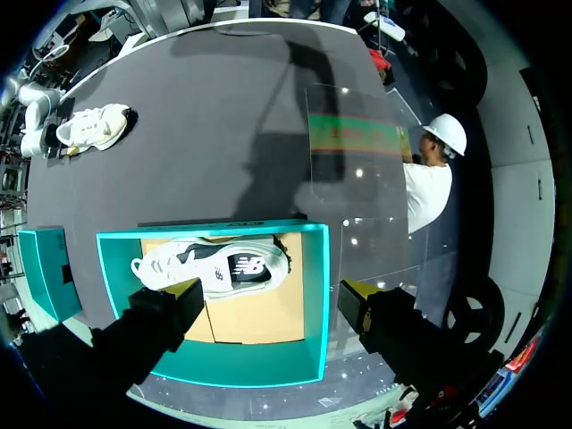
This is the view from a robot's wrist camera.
**Question:** What's the z-distance of the surface at <237, 184> from the camera? In centimetres, please. Tell me briefly.
**Answer:** Estimated at 36.3 centimeters.

**Question:** The surface at <205, 189> — depth? In centimetres, please. Tell me briefly.
**Answer:** Around 35.7 centimeters.

**Question:** distance the surface at <218, 346> and the surface at <303, 281>
In centimetres, please. Tell me briefly.
**Answer:** I get 25.5 centimeters.

